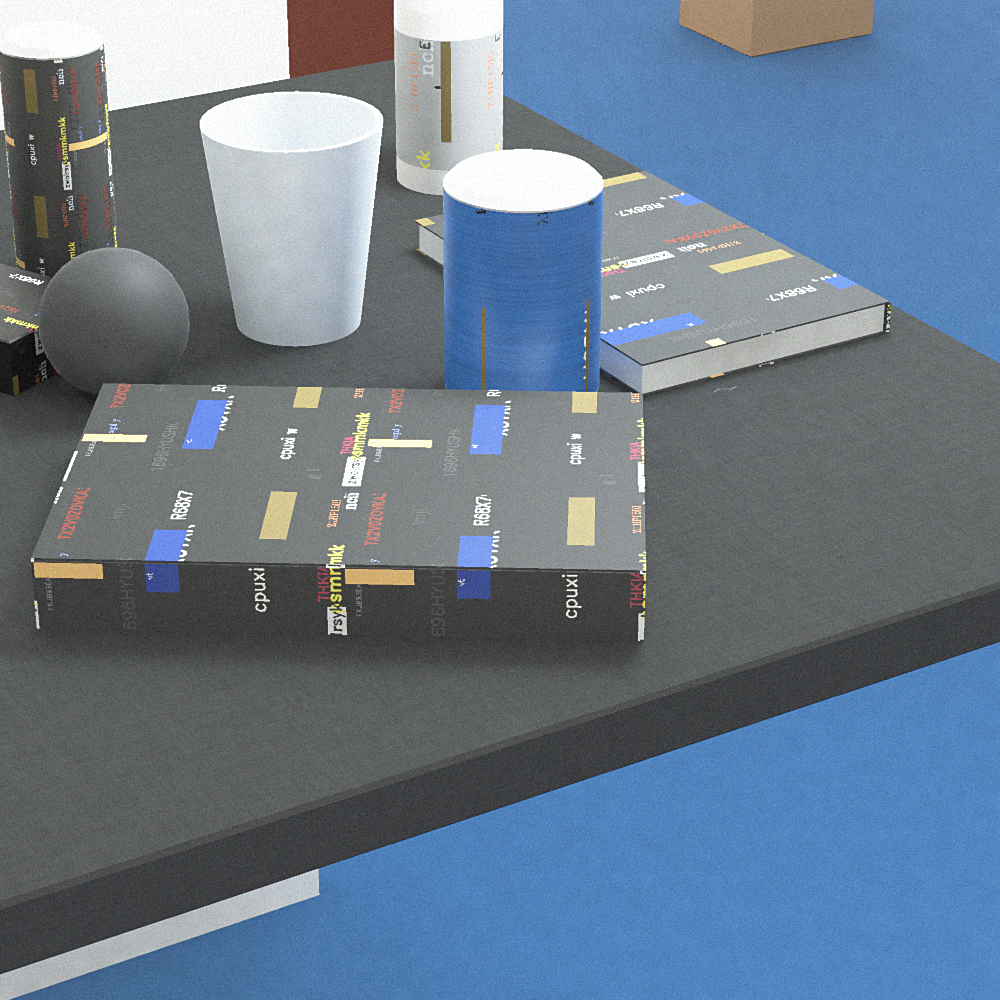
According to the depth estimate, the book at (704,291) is 4.4 ft from the camera.
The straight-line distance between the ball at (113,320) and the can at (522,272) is 0.6 ft.
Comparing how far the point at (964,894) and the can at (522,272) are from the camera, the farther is the point at (964,894).
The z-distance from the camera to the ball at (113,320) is 4.0 ft.
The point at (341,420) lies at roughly 3.8 ft from the camera.
